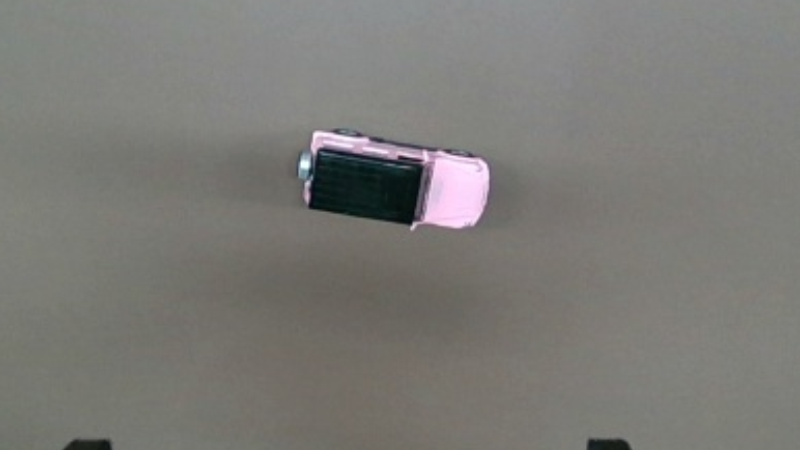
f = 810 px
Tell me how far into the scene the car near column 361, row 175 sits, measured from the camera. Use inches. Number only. 20.7
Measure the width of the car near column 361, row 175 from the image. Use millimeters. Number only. 51
